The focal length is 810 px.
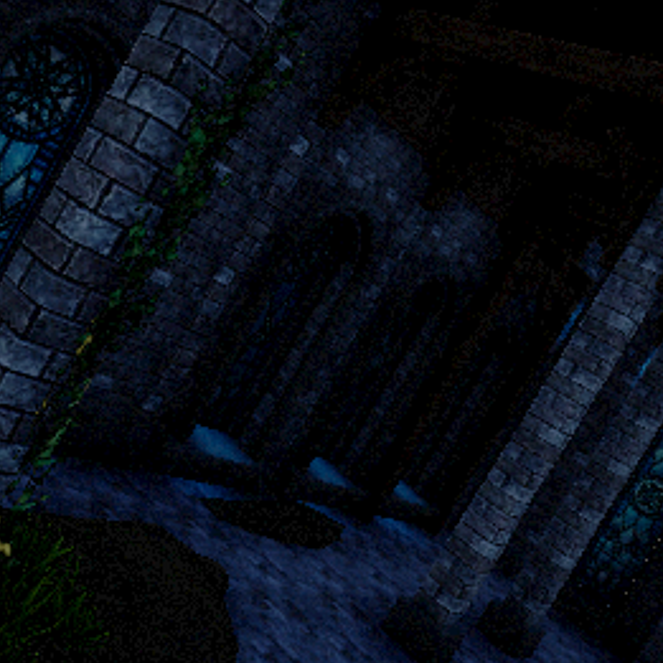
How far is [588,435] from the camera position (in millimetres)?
18344

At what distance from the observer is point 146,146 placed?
422cm

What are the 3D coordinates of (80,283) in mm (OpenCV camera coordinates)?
(-1405, -280, 4316)

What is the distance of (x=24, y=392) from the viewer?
173 inches

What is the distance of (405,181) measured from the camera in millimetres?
12446

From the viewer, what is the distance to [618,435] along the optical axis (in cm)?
1332

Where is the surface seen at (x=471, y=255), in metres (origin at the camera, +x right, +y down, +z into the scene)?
(2.33, -1.43, 14.76)

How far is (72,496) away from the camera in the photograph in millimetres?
9086

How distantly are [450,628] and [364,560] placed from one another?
8.78 feet

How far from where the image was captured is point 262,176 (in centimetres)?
1027

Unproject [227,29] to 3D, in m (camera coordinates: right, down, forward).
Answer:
(-0.58, -1.66, 4.25)

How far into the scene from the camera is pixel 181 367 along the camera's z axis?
10711 mm

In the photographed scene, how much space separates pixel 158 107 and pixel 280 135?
20.2 feet

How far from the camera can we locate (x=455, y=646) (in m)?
11.2
